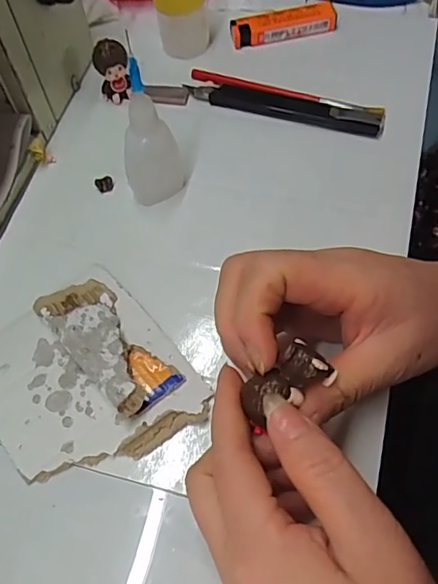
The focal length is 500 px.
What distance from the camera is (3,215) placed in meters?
0.33

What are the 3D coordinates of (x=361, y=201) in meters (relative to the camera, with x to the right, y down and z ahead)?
(0.091, -0.056, 0.337)

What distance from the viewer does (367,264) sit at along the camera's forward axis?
0.21 metres

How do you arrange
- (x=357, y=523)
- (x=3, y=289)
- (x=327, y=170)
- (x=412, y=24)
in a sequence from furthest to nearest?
(x=412, y=24), (x=327, y=170), (x=3, y=289), (x=357, y=523)

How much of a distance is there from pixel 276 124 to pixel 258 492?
0.27 metres

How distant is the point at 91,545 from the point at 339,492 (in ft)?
0.43

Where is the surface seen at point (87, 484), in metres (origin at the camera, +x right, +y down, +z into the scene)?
(-0.067, 0.098, 0.243)

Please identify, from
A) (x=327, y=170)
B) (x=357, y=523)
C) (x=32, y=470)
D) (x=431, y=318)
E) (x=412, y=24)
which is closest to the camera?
(x=357, y=523)

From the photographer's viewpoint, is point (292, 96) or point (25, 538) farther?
point (292, 96)

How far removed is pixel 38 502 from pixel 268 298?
0.15 metres

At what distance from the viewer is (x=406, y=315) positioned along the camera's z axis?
0.22m

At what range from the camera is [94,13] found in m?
0.44

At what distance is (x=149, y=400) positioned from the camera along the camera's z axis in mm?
262

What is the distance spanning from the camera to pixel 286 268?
0.20 metres

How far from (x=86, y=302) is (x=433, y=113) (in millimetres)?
717

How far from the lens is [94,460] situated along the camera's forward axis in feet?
0.81

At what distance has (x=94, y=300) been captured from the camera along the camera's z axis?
294 millimetres

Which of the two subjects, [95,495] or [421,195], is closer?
[95,495]

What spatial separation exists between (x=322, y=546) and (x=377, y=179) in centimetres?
25.3

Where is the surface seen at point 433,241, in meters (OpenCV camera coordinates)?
(0.296, -0.067, 0.720)

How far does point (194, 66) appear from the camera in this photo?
401 mm

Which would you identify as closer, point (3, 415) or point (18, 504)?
point (18, 504)

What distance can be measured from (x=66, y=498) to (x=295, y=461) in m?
0.13
